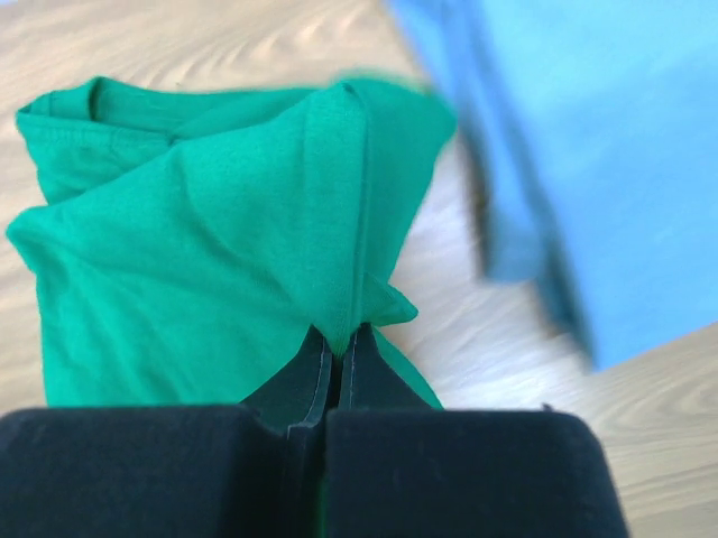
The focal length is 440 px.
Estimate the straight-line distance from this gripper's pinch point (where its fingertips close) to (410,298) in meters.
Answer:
0.093

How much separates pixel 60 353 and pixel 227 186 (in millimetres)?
139

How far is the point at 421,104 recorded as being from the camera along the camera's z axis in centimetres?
21.0

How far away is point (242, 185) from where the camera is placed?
158 millimetres

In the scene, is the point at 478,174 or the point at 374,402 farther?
the point at 478,174

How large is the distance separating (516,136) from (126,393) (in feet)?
0.723

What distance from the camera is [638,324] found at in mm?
202

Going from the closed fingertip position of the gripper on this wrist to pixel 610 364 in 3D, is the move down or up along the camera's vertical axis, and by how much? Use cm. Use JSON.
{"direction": "down", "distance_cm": 2.4}

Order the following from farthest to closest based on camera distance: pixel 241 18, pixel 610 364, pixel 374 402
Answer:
pixel 241 18 > pixel 610 364 > pixel 374 402

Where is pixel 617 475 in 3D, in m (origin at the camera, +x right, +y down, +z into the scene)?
(0.143, 0.114, 0.243)

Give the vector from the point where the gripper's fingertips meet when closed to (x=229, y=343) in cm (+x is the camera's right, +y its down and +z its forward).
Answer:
(-5.4, 1.3, 4.9)

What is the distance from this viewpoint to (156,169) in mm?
177

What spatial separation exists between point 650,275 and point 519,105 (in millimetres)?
98

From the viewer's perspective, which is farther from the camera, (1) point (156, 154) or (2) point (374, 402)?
(1) point (156, 154)

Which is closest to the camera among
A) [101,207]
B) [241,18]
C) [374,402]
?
[374,402]

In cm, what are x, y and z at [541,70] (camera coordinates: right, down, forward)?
(8.0, -9.0, 19.6)

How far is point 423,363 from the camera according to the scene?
9.40 inches

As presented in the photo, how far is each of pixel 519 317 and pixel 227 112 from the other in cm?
18.6

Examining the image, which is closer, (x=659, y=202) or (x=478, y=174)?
(x=659, y=202)

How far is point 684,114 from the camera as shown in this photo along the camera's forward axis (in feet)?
0.648

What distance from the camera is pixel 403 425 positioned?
0.033 metres

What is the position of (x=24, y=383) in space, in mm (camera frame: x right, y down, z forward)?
(-187, 62, 240)

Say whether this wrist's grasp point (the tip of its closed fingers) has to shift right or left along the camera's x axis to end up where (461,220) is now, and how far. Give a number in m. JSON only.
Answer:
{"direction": "right", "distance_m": 0.059}

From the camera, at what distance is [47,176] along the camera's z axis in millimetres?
223

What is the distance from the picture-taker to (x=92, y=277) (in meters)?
0.209

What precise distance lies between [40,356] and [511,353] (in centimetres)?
25.7

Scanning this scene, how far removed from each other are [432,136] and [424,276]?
7.2 cm
